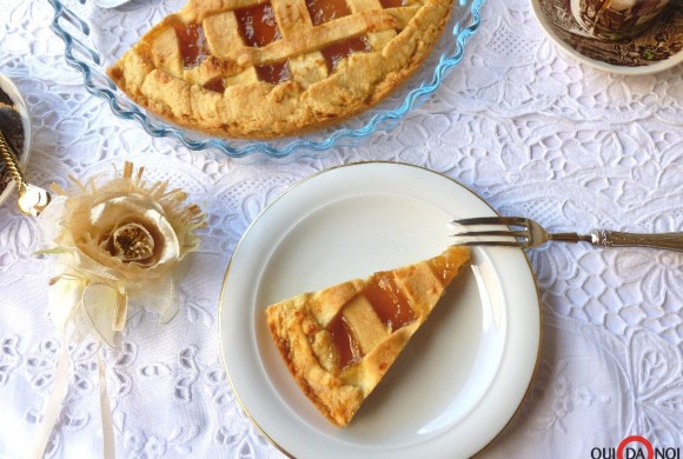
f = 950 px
dist the wedge of pie at (358,331) to the fork tines at (491,233): 3.8 in
grip width for the fork tines: 0.7 in
the flower brooch decoration at (111,268) aperture needed: 3.1 in
